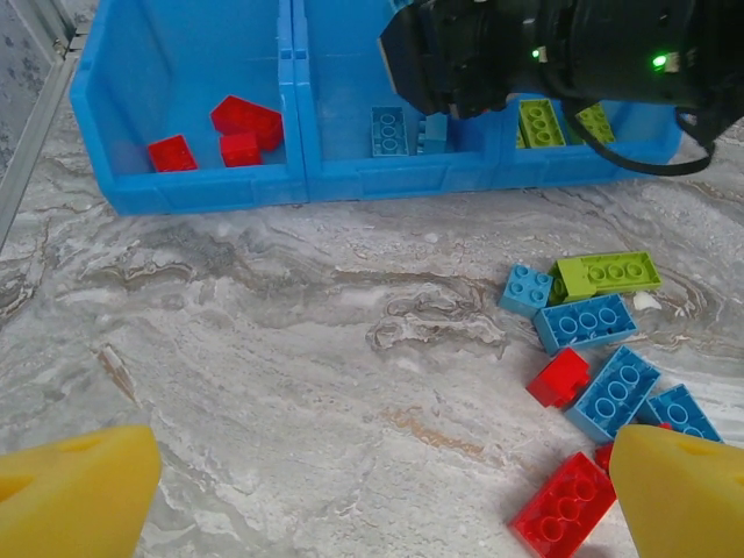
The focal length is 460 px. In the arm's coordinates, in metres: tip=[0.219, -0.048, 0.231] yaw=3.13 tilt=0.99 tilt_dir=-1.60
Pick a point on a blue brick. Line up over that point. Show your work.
Blue brick: at (600, 320)
Spot straight below the gripper: (374, 519)
Error right in the image ≈ 0.164 m
Error up in the image ≈ 0.128 m
Image right, in the arm's axes = (cos(yaw), sin(yaw)) = (cos(3.13), sin(3.13)) = (-1.000, 0.012)
Image up, in the arm's axes = (-sin(yaw), cos(yaw)) = (-0.012, -1.000)
Move = error right · image right + error up · image up = 0.164 · (-1.000, 0.012) + 0.128 · (-0.012, -1.000) = (-0.166, -0.126) m
Goal = tip + move = (0.219, -0.048) + (-0.166, -0.126) = (0.053, -0.174) m
Distance to move = √((-0.166)² + (-0.126)²) = 0.208 m
Lined up before the move (within 0.02 m)? 0.208 ≥ 0.02, so no
